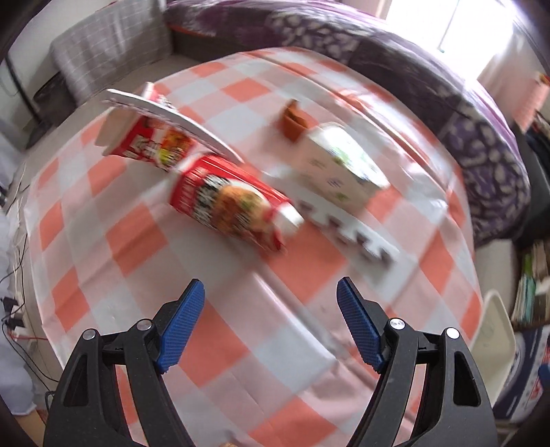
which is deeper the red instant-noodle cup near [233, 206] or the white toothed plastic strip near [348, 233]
the white toothed plastic strip
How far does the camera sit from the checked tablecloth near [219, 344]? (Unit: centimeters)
14.0 centimetres
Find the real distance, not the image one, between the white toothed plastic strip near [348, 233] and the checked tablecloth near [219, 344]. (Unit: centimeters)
13.7 centimetres
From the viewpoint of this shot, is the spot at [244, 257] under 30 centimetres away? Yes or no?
yes
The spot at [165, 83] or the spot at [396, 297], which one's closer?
the spot at [396, 297]
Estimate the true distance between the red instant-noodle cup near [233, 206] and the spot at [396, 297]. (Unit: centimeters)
16.2 centimetres
